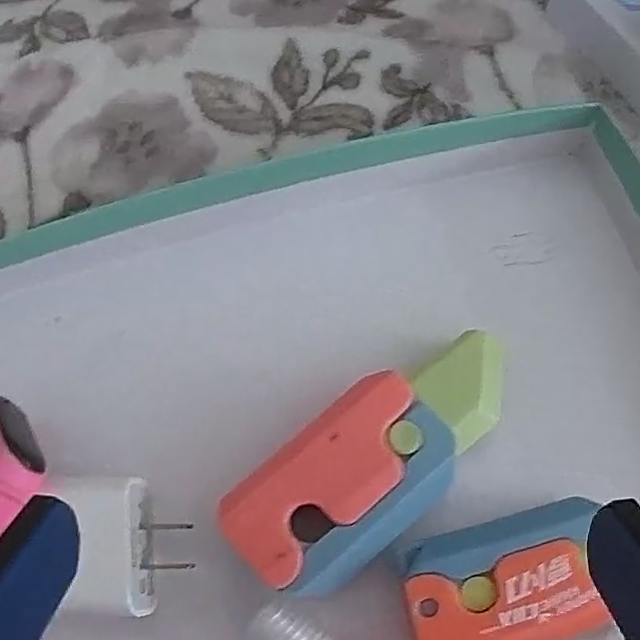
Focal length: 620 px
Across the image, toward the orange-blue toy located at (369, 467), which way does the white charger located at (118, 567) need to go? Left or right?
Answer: right
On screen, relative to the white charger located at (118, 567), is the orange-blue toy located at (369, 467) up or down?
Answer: up
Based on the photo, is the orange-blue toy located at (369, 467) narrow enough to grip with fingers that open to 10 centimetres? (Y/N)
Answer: Y
